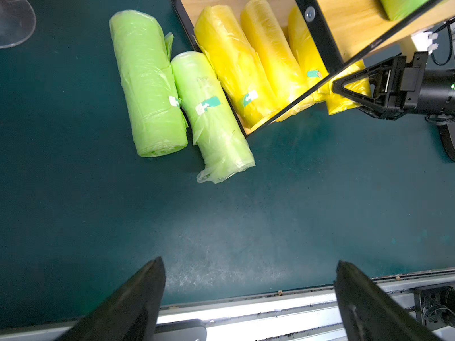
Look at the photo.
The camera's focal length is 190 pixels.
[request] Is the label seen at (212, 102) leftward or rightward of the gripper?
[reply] Left
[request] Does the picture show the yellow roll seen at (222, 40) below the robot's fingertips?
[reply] No
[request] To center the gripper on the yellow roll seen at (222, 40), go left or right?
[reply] Left
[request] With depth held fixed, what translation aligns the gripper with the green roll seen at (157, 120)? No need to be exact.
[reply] 9 centimeters left and 4 centimeters up
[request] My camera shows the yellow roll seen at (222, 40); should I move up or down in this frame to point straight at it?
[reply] Up
